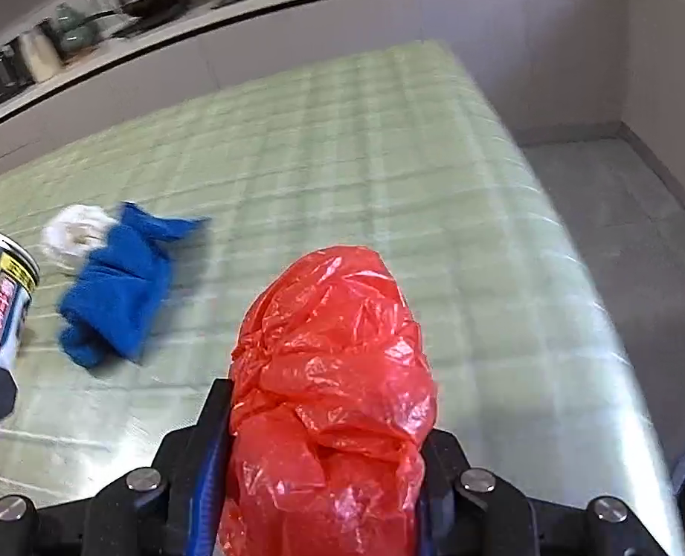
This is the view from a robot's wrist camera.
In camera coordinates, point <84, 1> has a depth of 163.0 cm.
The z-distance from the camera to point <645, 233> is 127.2 cm.
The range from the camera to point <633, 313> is 109.9 cm.
